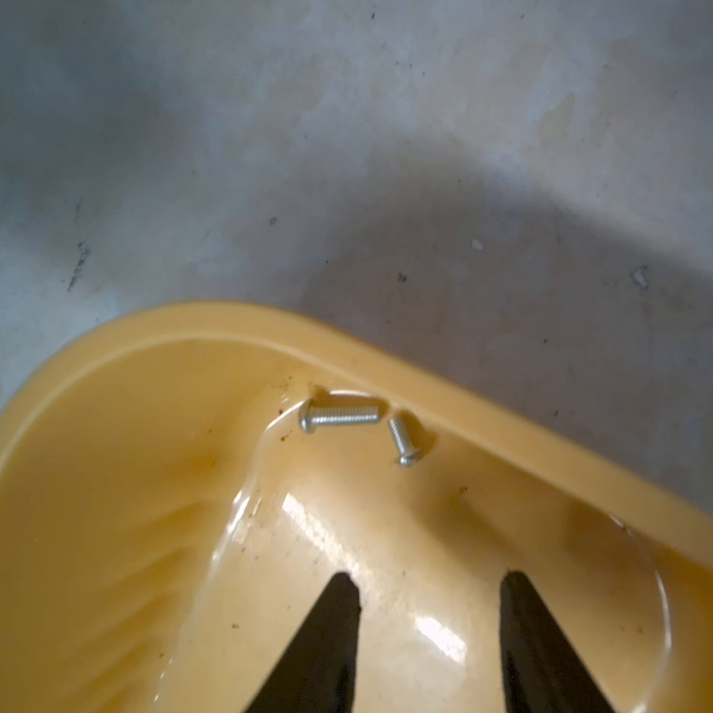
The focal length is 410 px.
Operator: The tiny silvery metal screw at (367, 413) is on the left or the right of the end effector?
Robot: For alignment with the tiny silvery metal screw at (367, 413), the direction of travel is left.
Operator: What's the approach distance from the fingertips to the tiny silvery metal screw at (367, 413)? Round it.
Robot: Along where the gripper points, the separation between its tips and the tiny silvery metal screw at (367, 413) is 0.04m.
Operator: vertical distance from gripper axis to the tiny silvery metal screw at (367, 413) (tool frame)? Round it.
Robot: In the end effector frame, the vertical misalignment between the approach axis and the tiny silvery metal screw at (367, 413) is 0.02m up.
